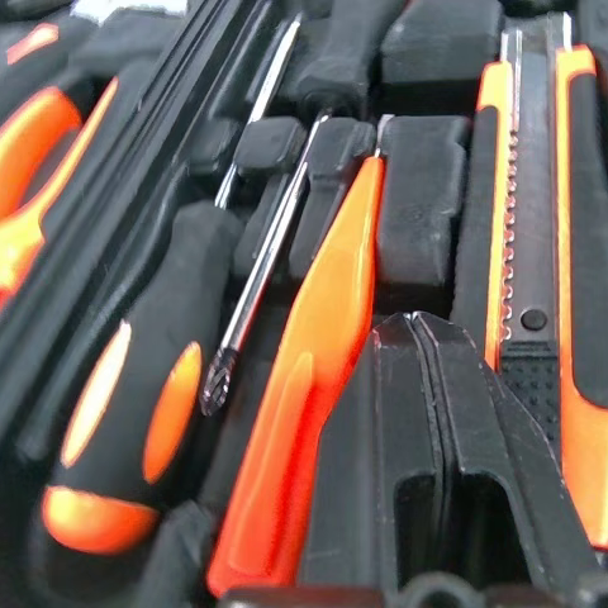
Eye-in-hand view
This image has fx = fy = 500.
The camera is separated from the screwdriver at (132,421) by 9.7 cm.
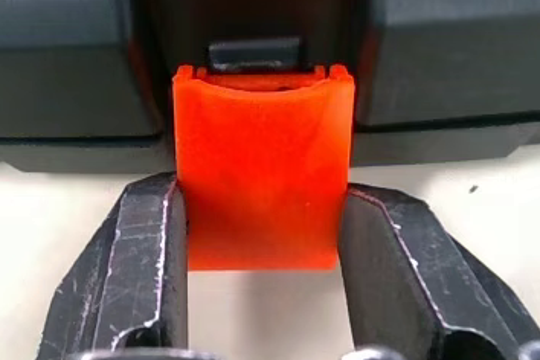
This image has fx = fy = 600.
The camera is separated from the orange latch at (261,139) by 9.2 cm.
